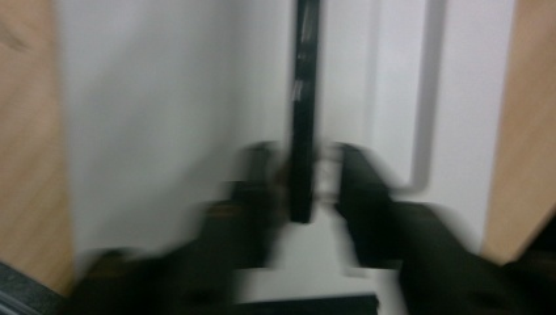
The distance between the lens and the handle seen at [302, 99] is 9.8 cm.
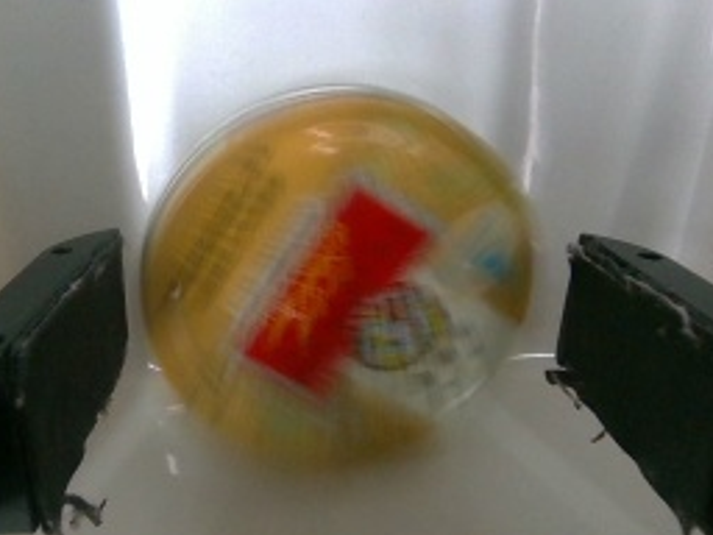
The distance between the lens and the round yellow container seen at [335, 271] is 8.4 cm.
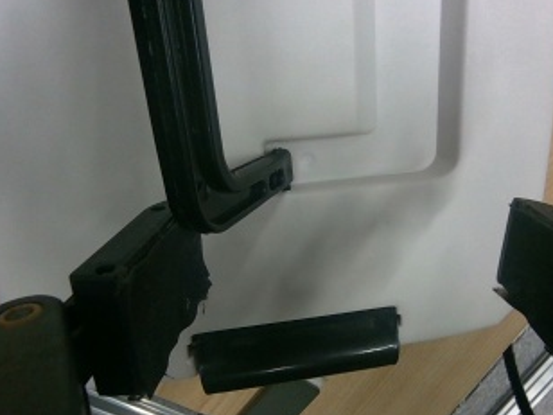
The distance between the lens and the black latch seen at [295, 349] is 13.5 cm.
